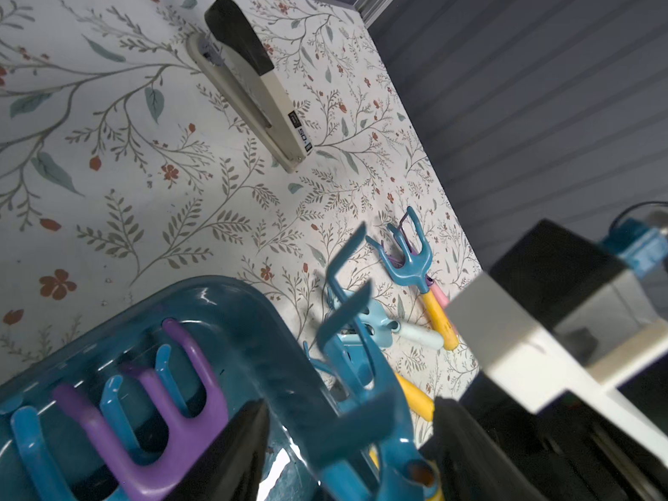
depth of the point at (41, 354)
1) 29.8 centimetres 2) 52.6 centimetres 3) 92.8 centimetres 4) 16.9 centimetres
4
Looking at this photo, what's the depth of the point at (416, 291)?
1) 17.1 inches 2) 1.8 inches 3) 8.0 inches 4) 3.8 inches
1
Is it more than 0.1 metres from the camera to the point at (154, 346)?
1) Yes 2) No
1
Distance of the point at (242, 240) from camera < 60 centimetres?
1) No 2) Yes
2
